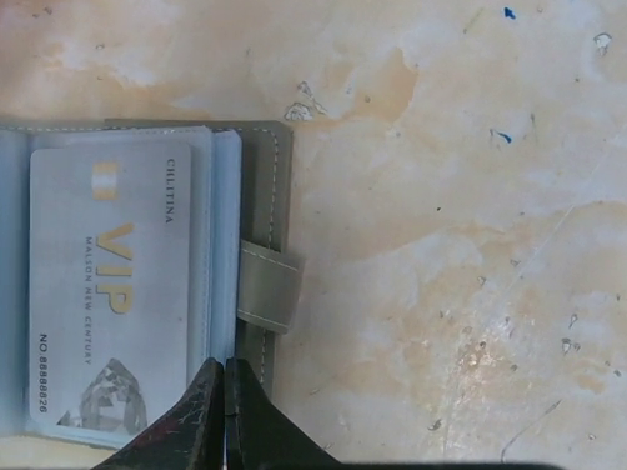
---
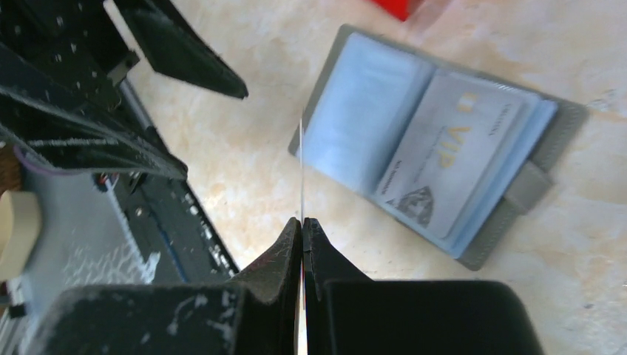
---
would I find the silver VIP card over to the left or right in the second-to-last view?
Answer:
left
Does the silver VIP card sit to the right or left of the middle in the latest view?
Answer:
right
